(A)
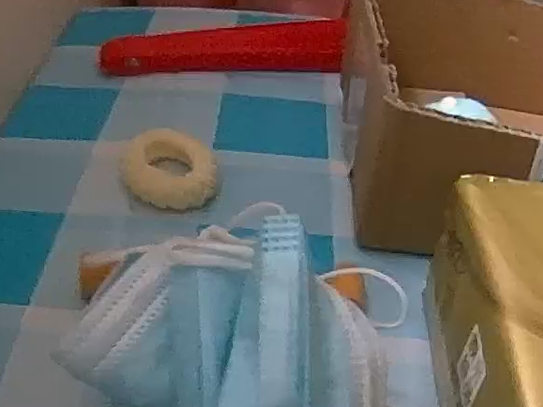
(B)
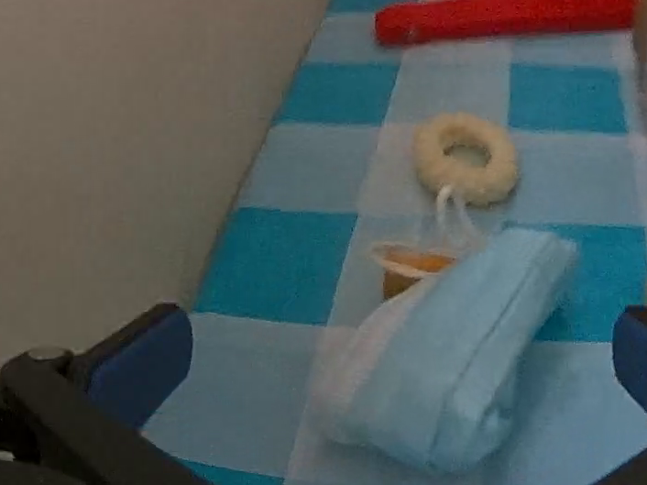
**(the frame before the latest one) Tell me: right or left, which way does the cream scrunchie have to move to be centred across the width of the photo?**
right

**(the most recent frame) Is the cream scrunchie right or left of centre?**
right

